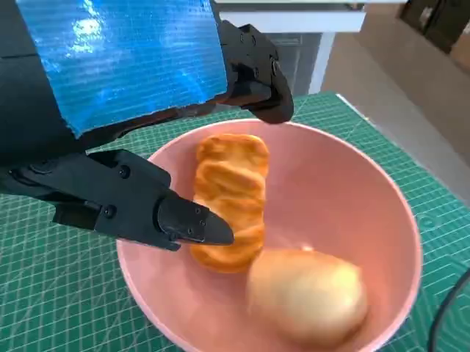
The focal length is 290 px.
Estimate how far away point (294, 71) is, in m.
1.324
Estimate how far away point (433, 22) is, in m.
2.090
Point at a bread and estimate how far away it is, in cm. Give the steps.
Location: (232, 160)
Endpoints: (225, 272), (233, 134)
Span in pixels = sqrt((233 - 225)^2 + (272 - 134)^2) = 138 px
Physical span ≈ 9.9 cm
Distance from the camera = focal length * physical span / span in pixels = 290 * 9.9 / 138 = 20.8 cm
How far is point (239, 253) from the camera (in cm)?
20.1
